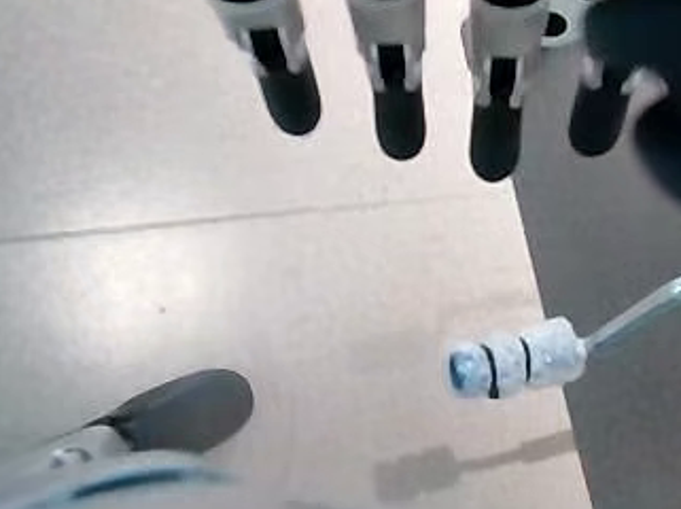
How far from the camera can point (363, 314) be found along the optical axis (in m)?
0.685

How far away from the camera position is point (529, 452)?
2.152ft

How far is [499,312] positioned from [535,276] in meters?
0.064

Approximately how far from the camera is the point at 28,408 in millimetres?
627

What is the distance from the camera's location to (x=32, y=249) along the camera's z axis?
671 millimetres

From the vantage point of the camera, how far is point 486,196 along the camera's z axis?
756 millimetres

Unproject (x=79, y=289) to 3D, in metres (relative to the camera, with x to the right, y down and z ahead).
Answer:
(-0.229, 0.037, 0.661)

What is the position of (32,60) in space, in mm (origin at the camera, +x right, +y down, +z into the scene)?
(-278, -173, 732)

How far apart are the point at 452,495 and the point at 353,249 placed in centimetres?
27.4

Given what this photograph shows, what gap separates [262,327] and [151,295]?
10.0 centimetres

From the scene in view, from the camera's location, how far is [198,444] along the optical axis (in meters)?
0.600

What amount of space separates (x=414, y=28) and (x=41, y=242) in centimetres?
56.5

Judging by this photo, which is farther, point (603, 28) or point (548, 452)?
point (548, 452)

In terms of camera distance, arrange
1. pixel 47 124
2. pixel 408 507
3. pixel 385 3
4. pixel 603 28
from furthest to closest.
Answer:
pixel 47 124 > pixel 408 507 > pixel 385 3 > pixel 603 28

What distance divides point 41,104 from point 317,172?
0.253m

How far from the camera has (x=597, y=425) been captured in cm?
67.5

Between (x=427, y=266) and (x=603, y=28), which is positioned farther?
(x=427, y=266)

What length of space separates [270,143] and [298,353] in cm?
22.1

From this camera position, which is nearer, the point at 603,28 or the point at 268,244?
the point at 603,28

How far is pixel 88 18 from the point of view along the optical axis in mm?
752

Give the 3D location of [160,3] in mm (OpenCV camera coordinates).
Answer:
(-171, -244, 770)

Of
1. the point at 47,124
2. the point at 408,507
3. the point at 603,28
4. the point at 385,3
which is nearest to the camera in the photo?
the point at 603,28

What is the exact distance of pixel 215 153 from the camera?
2.371 ft
